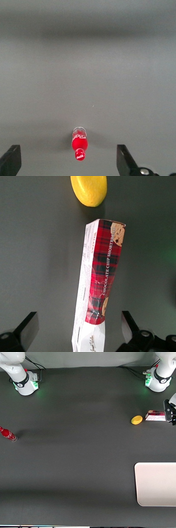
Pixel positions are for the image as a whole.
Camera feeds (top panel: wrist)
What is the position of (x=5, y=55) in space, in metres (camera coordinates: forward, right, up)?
(0.597, -0.299, 0.118)

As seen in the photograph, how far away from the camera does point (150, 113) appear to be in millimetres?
647

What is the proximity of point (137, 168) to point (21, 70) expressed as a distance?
581mm

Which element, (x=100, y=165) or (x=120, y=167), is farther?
(x=100, y=165)

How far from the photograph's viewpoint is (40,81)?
614 mm

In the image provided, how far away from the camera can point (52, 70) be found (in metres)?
0.613

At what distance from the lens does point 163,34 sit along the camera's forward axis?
2.044ft

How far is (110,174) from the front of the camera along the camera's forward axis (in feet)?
2.195

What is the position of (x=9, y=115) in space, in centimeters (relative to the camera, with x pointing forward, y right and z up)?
(61.7, -29.6, -10.3)

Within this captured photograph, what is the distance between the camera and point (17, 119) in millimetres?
620

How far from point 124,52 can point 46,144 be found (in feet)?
1.490

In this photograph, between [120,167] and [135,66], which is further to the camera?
[135,66]

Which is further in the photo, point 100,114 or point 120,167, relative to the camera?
point 100,114

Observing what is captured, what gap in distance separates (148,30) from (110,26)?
133mm

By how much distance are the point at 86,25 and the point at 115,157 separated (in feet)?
1.730

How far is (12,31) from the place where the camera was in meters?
0.591

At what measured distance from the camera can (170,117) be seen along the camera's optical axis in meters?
0.653
